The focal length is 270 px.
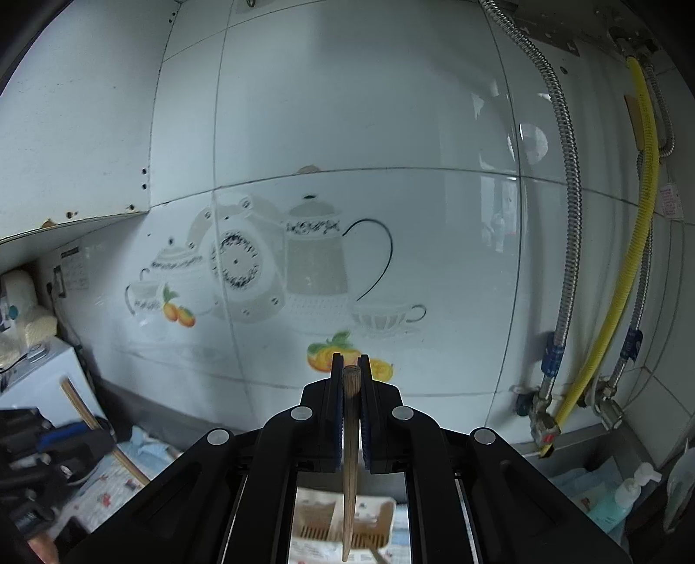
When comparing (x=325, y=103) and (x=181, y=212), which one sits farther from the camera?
(x=181, y=212)

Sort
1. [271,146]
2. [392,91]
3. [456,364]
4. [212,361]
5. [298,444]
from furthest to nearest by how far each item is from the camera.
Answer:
1. [212,361]
2. [456,364]
3. [271,146]
4. [392,91]
5. [298,444]

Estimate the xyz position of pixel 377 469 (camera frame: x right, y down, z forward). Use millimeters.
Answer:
(9, 51, 66)

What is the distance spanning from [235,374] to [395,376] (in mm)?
214

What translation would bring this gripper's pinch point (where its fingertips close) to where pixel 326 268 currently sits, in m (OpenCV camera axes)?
(-0.021, -0.064, 0.141)

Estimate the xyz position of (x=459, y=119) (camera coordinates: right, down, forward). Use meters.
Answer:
(0.110, -0.171, 0.202)

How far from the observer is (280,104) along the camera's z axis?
0.224 metres

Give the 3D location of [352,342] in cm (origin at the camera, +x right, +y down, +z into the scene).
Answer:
(0.6, 5.1, 29.0)

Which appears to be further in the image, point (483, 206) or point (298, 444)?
point (483, 206)

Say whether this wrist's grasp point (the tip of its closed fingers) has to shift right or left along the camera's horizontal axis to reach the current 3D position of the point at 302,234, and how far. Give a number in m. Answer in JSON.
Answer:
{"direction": "left", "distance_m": 0.046}

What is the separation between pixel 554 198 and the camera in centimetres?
20.4

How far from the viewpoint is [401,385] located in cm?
29.6

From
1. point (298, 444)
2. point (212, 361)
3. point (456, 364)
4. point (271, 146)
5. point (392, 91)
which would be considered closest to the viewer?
point (298, 444)

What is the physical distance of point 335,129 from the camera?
0.226 m

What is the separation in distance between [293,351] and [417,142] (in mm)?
262

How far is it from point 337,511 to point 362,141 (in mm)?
402

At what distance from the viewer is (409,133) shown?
0.216 metres

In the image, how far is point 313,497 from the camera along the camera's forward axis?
25.0 cm

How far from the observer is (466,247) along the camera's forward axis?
0.785 ft

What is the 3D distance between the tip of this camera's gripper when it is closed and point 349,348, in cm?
16.4

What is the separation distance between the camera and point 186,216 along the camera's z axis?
0.279 metres

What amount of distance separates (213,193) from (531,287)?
14.49 inches

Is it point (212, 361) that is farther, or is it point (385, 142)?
point (212, 361)

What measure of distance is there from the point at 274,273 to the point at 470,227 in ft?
0.677

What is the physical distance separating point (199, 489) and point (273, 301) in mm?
255

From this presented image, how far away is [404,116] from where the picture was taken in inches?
8.33

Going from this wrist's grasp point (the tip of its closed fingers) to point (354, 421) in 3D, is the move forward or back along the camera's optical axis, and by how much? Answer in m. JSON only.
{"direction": "back", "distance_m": 0.028}
